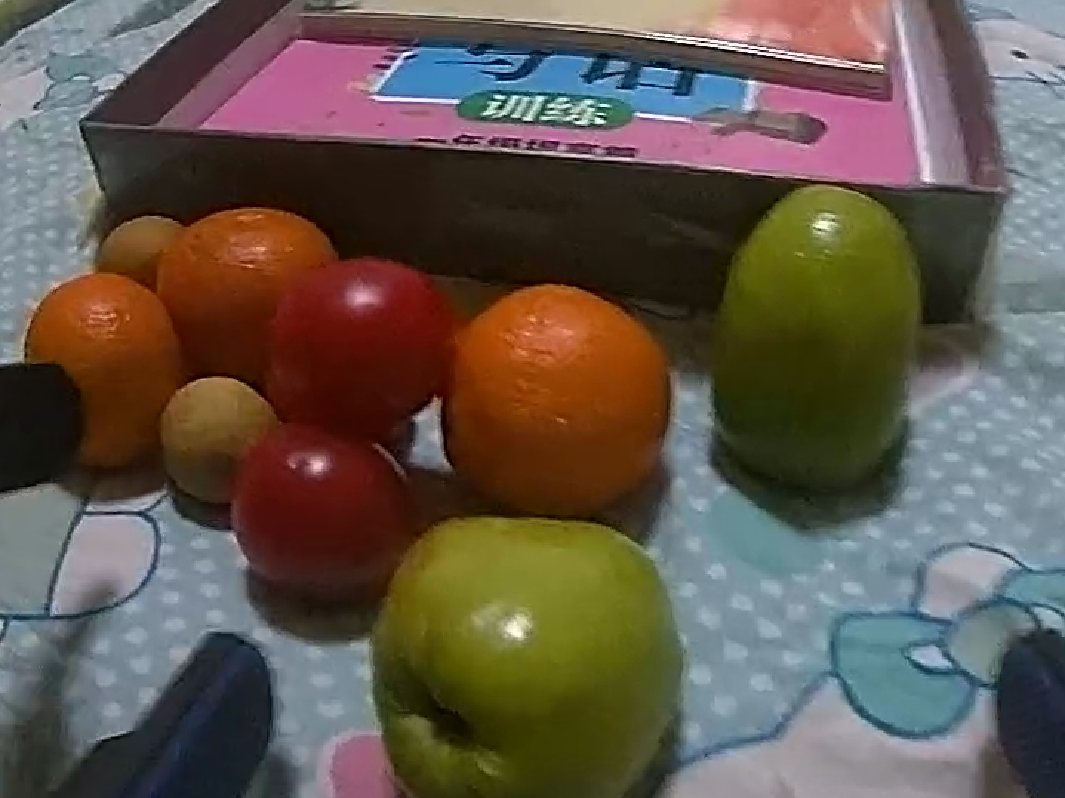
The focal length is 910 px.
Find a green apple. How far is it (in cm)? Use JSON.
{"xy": [528, 644], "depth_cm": 10.0}
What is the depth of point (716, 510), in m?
0.155
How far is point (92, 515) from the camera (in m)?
0.148
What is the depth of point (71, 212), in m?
0.213
